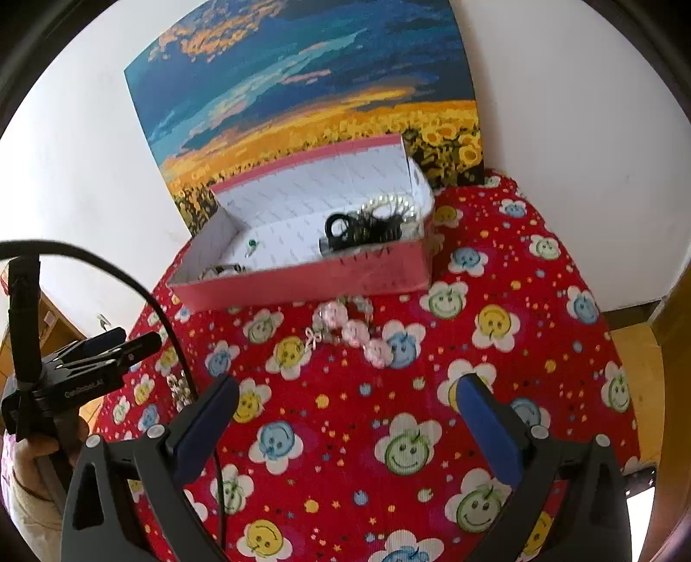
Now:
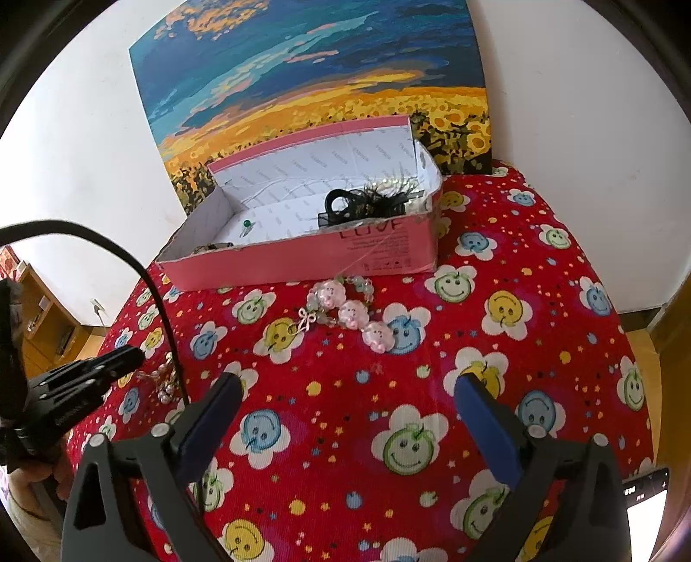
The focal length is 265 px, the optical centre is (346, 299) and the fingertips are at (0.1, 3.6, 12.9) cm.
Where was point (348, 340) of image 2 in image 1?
[352, 357]
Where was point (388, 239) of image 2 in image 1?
[385, 262]
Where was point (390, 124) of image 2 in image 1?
[384, 143]
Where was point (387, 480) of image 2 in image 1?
[388, 479]
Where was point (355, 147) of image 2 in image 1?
[351, 167]
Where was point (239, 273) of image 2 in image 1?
[247, 295]
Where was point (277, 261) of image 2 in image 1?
[283, 284]
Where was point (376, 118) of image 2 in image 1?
[370, 138]
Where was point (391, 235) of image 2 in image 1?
[388, 259]
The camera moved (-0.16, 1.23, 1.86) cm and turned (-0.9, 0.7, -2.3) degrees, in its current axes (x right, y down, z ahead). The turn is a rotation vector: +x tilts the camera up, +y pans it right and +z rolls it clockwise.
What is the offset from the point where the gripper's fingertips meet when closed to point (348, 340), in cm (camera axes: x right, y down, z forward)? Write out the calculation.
Match in image 1: (352, 357)
Lens distortion: small
Without the rotation = (352, 357) rotated by (0.9, -0.7, 2.3) degrees = (347, 353)
Disparity in y = 353 - 340 = 13 px
Pixels from centre = 353 - 299 = 54 px
Depth = (focal length × move down - pixels from centre × move ahead) / disparity = (265 × 1.23 - 54 × 1.86) / 13 = (325.95 - 100.44) / 13 = 225.51 / 13 = 17.3 cm
Right of the camera = (x - centre x) × depth / focal length = (348 - 346) × 17.3 / 265 = 0.1 cm
Down from the camera = (y - centre y) × depth / focal length = (340 - 299) × 17.3 / 265 = 2.7 cm
From the fingertips = (right, down, depth) - fingertips = (0.1, 2.7, 17.3) - (0.1, 3.6, 12.9) = (0.0, -0.9, 4.4) cm
Would the fingertips close on that exact spot? no
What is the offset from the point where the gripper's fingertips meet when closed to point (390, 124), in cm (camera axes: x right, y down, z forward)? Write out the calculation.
Match in image 1: (384, 143)
Lens distortion: too large to triangulate
Depth by eye ≈ 24.2 cm
Right of the camera ≈ 4.8 cm
Down from the camera ≈ -19.2 cm
From the fingertips = (right, down, depth) - fingertips = (4.8, -19.2, 24.2) - (0.1, 3.6, 12.9) = (4.7, -22.8, 11.3) cm
Would the fingertips close on that exact spot? no
